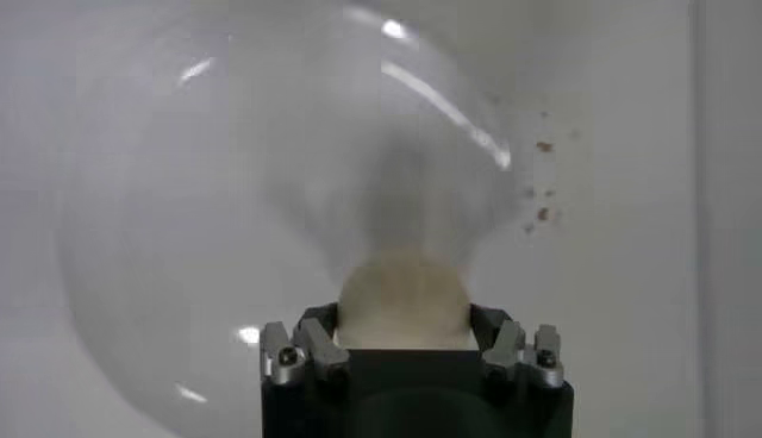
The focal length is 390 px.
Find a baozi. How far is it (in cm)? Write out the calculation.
Location: (403, 301)
Edges: (339, 299), (469, 299)
Apparent span = 469 - 339 = 130 px
True span: about 7.7 cm
Distance = focal length * true span / apparent span = 390 * 7.7 / 130 = 23.1 cm
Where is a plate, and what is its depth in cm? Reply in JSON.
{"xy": [155, 239], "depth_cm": 26.7}
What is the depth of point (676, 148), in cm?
34.8
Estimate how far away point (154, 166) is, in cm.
26.8
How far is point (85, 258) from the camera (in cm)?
25.1
